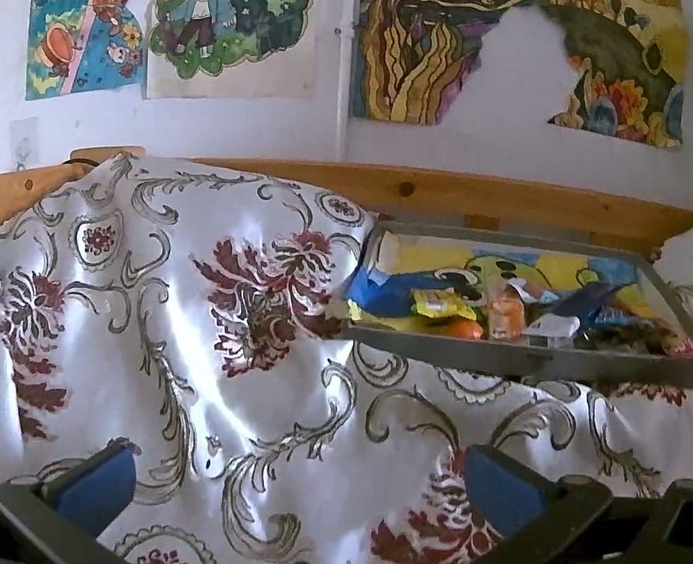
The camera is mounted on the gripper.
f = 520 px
Please compute the straight-line distance between pixel (47, 321) and pixel (647, 115). (in mm) Digits only. Answer: 822
Please compute the straight-line distance between pixel (206, 374) and pixel (433, 42). (in mm) Digits only. Answer: 559
Please compute the straight-line distance between pixel (544, 283) and pixel (579, 370). (in mm) Digits only. Answer: 192
